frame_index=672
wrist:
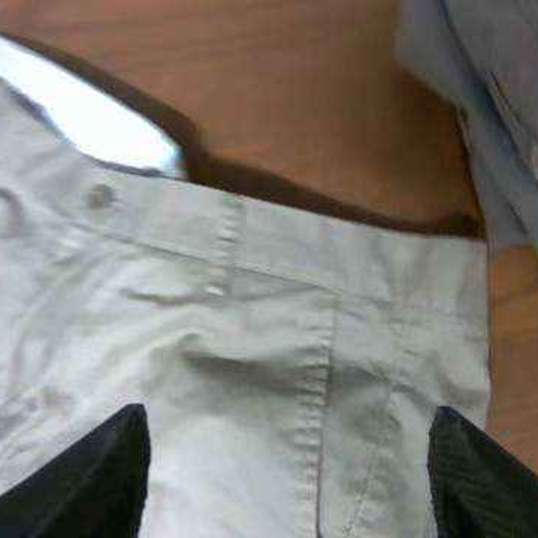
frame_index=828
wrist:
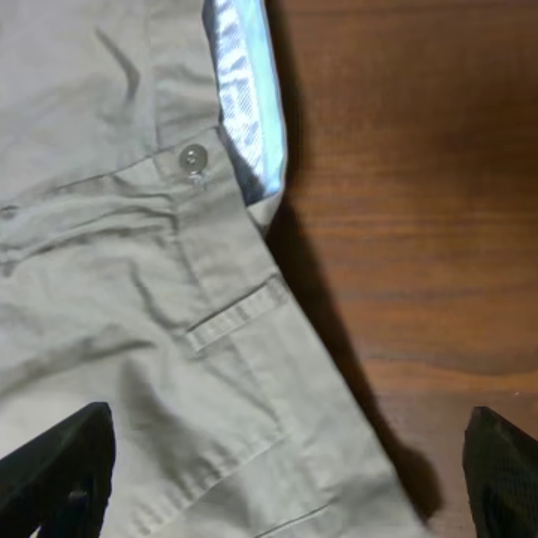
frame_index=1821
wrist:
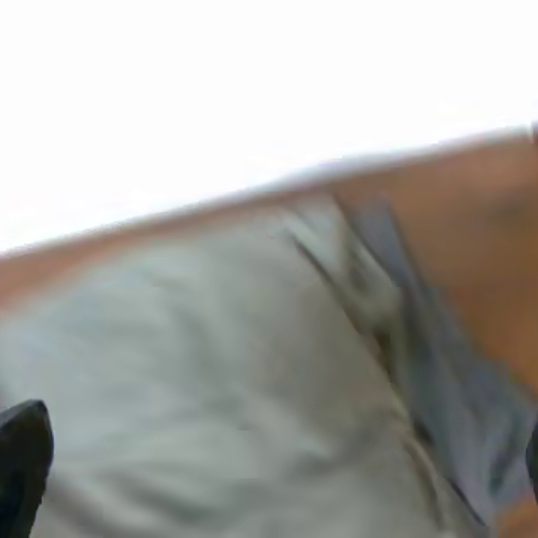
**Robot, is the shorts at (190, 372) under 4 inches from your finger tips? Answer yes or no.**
No.

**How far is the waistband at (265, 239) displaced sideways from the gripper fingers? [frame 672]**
Best guess: 0.6 inches left.

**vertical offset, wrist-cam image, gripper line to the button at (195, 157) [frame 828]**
Nudge it 0.7 inches up.

